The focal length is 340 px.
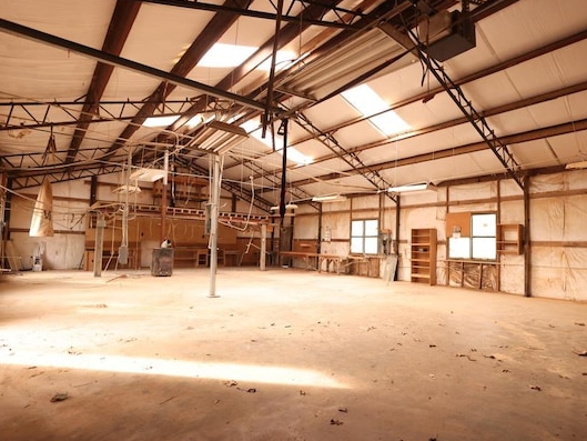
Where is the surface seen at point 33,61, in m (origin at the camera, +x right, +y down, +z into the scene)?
(-3.59, -2.20, 5.00)

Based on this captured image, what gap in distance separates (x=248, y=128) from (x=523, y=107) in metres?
7.15

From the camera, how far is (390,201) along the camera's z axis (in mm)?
12899

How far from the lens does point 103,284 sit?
909 centimetres

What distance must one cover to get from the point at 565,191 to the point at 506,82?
3.80 m

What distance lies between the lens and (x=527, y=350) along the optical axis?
13.0ft

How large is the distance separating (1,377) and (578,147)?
10314 millimetres

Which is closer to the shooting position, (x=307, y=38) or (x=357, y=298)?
(x=307, y=38)

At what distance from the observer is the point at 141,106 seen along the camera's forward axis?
7629 mm

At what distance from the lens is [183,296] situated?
7428mm

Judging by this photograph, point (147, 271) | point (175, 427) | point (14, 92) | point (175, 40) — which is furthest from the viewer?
point (147, 271)

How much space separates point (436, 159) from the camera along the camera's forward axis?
9.75 meters

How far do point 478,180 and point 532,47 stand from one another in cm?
513

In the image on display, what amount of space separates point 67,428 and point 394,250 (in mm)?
11450

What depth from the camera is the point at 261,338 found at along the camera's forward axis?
4.29 metres

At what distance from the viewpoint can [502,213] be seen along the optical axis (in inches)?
373

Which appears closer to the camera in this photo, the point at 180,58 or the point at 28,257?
the point at 180,58

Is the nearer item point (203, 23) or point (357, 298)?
point (203, 23)

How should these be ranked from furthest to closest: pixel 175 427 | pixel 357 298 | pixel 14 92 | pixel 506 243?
pixel 506 243 > pixel 357 298 > pixel 14 92 > pixel 175 427

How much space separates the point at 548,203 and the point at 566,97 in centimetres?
332

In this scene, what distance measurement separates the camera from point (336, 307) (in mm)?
6563

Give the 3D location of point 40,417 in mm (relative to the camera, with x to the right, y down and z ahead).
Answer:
(-1654, 1291, 2332)

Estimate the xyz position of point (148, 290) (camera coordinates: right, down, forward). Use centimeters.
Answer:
(-336, 163, 815)
